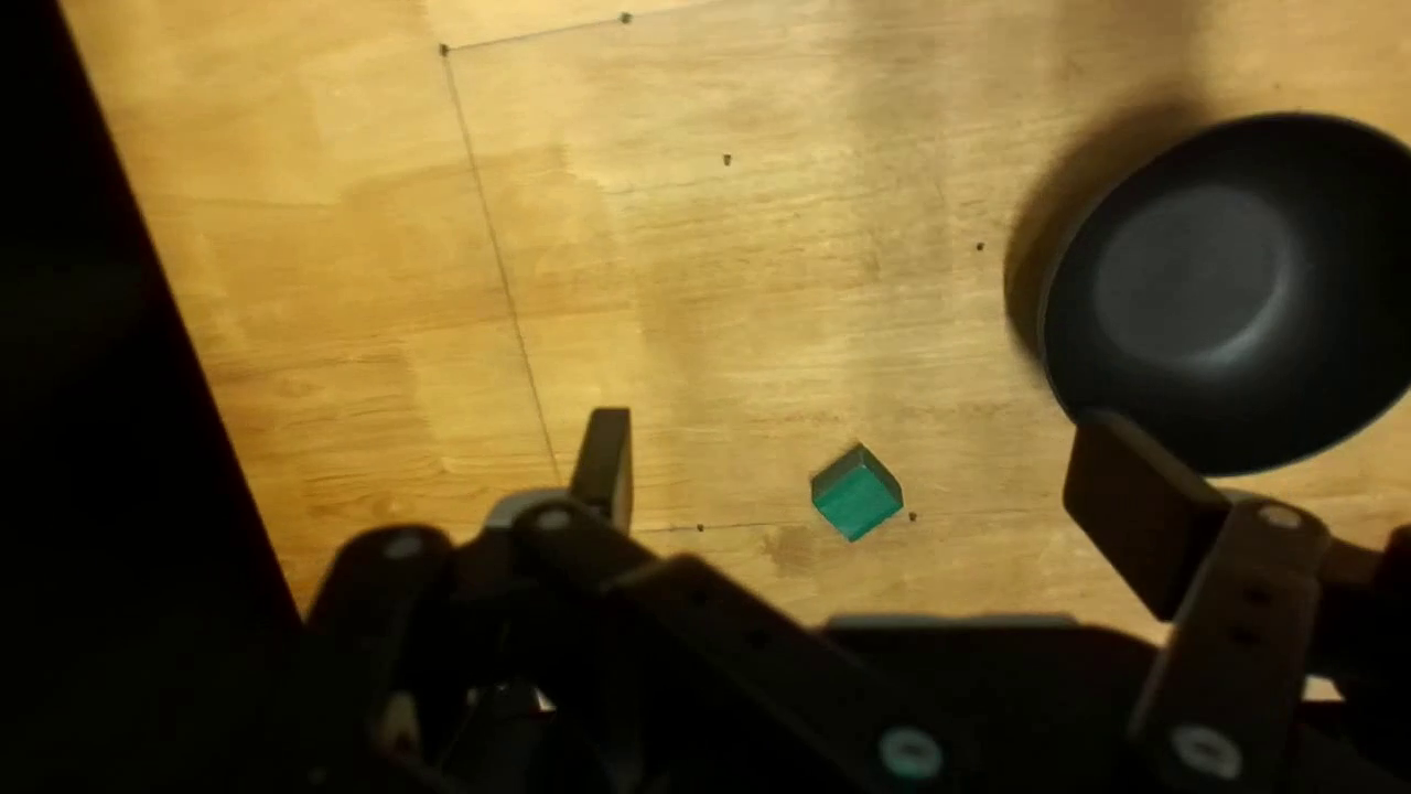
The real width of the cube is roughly 5.5 centimeters.
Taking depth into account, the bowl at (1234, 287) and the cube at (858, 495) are 25.0 centimeters apart.
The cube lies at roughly 54.5 centimeters from the camera.
